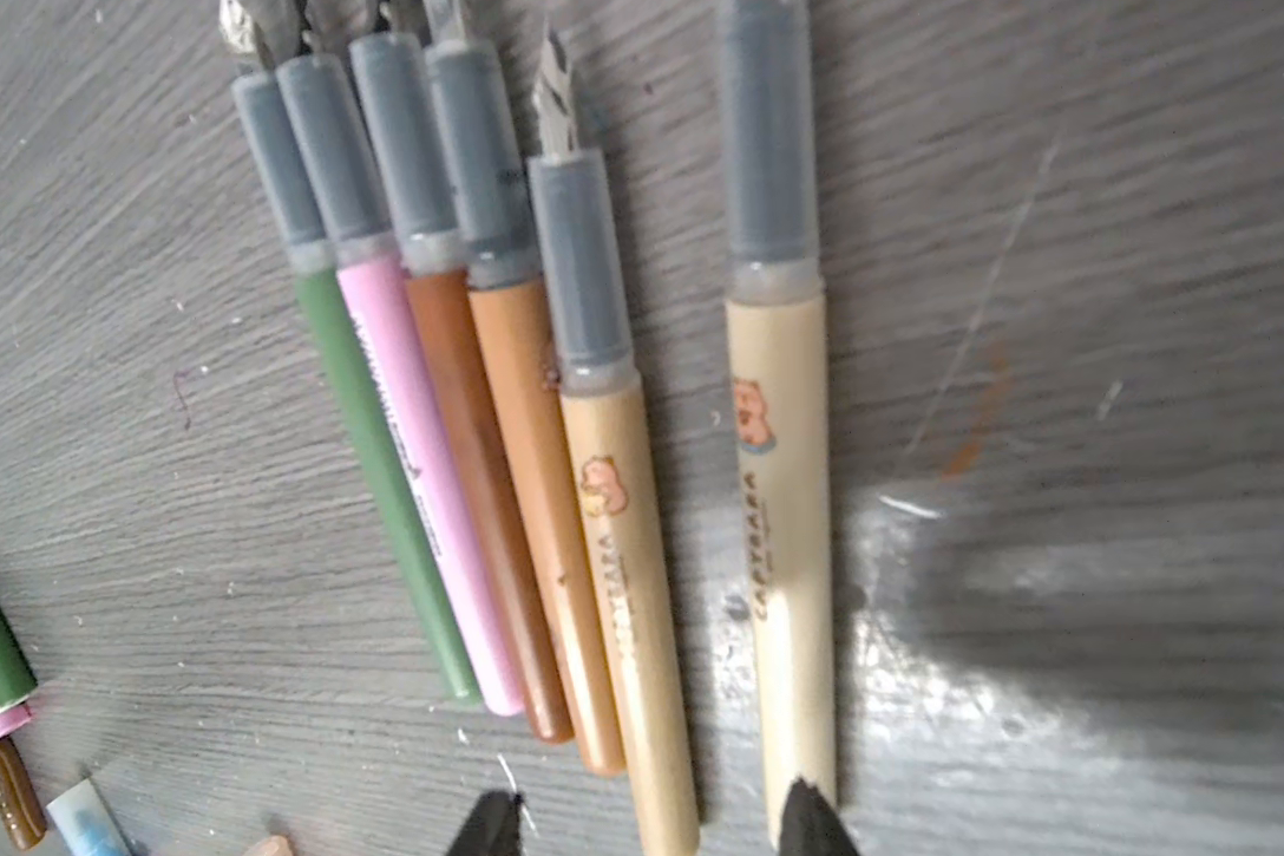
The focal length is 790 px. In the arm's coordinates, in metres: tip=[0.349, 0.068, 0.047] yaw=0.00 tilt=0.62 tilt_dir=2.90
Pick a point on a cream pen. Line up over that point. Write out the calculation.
Cream pen: at (779, 458)
Going straight down, the gripper lands at: (744, 707)
Gap right in the image ~ 0.005 m
Gap up in the image ~ 0.039 m
Image right, in the arm's axes = (cos(yaw), sin(yaw)) = (cos(0.00), sin(0.00)) = (1.000, 0.000)
Image up, in the arm's axes = (-sin(yaw), cos(yaw)) = (0.000, 1.000)
Move = gap right * image right + gap up * image up = 0.005 * (1.000, 0.000) + 0.039 * (0.000, 1.000) = (0.005, 0.039) m
New position = tip + move = (0.349, 0.068) + (0.005, 0.039) = (0.354, 0.107) m
Distance to move = sqrt(0.005**2 + 0.039**2) = 0.039 m
Lined up already (within 0.02 m)? 0.039 >= 0.02, so no
